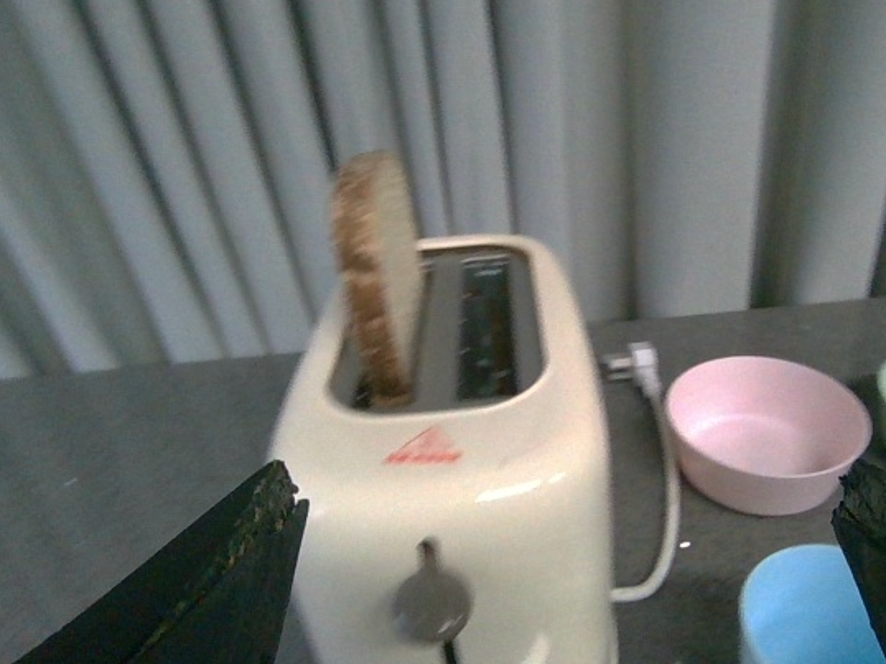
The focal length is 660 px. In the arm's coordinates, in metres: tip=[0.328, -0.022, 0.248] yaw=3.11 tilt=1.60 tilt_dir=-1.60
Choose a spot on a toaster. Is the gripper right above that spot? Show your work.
Toaster: pixel (452, 590)
Where the gripper would land: below the picture
Offset right in the picture ≈ -0.028 m
Offset up in the picture ≈ 0.057 m
Picture right, in the arm's axes = (cos(yaw), sin(yaw)) = (cos(3.11), sin(3.11)) = (-1.000, 0.032)
Picture up, in the arm's axes = (-sin(yaw), cos(yaw)) = (-0.032, -1.000)
Move = offset right · picture right + offset up · picture up = -0.028 · (-1.000, 0.032) + 0.057 · (-0.032, -1.000) = (0.026, -0.058) m
Target = tip + move = (0.328, -0.022) + (0.026, -0.058) = (0.354, -0.080) m
Length of the move = √(0.026² + (-0.058)²) = 0.064 m
Lined up (within 0.02 m)? 0.064 ≥ 0.02, so no
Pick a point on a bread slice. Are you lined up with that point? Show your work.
Bread slice: pixel (374, 224)
Where the gripper would land: below the picture
Offset right in the picture ≈ -0.058 m
Offset up in the picture ≈ 0.172 m
Picture right, in the arm's axes = (cos(yaw), sin(yaw)) = (cos(3.11), sin(3.11)) = (-1.000, 0.032)
Picture up, in the arm's axes = (-sin(yaw), cos(yaw)) = (-0.032, -1.000)
Move = offset right · picture right + offset up · picture up = -0.058 · (-1.000, 0.032) + 0.172 · (-0.032, -1.000) = (0.052, -0.174) m
Target = tip + move = (0.328, -0.022) + (0.052, -0.174) = (0.380, -0.196) m
Length of the move = √(0.052² + (-0.174)²) = 0.182 m
Lined up (within 0.02 m)? 0.182 ≥ 0.02, so no
